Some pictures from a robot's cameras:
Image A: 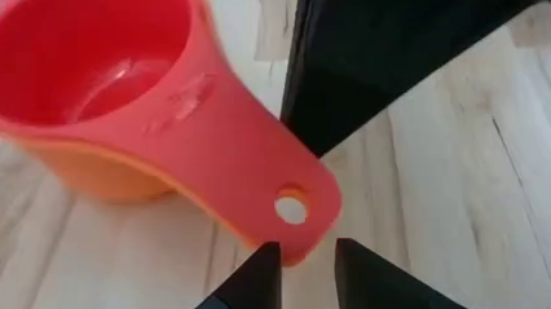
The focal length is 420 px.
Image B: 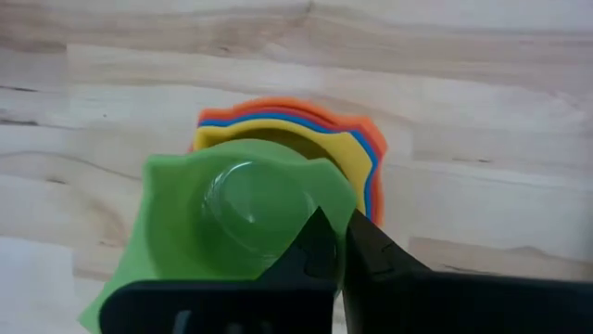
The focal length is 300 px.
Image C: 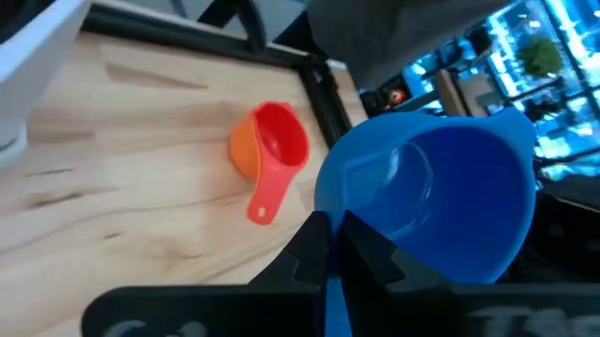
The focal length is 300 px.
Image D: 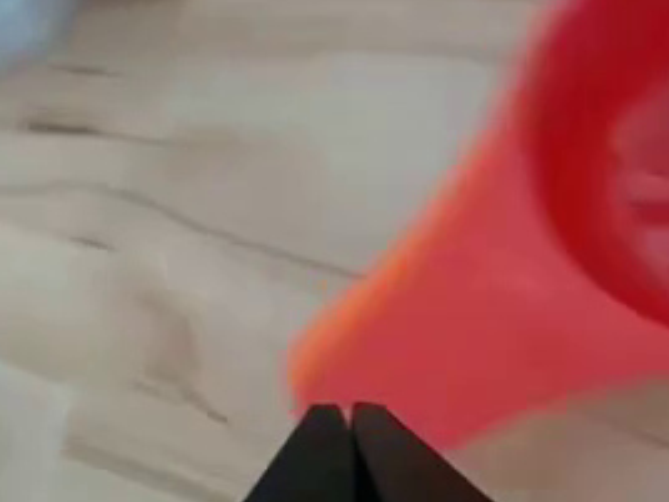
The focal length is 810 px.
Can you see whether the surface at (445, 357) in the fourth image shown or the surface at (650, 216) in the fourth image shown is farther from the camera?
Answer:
surface at (650, 216) in the fourth image shown
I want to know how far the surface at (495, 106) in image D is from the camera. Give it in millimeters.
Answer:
215
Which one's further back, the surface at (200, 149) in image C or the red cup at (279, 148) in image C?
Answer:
red cup at (279, 148) in image C
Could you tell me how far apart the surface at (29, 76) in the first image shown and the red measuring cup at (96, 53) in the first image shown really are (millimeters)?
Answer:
28
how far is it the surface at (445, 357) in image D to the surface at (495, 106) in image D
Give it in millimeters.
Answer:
92
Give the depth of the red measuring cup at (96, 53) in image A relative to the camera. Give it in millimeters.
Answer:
169
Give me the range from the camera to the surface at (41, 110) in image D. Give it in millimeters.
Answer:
275
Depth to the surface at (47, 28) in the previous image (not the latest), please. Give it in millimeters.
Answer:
127
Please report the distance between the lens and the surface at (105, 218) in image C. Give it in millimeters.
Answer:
230
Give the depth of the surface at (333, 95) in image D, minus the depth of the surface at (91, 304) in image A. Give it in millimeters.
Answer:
90
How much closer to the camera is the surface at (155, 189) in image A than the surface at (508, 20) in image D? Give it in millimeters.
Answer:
54
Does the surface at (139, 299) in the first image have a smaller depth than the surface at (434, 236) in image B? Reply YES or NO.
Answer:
YES
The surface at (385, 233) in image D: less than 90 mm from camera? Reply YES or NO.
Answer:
NO
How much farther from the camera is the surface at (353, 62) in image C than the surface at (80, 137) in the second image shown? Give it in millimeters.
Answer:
496
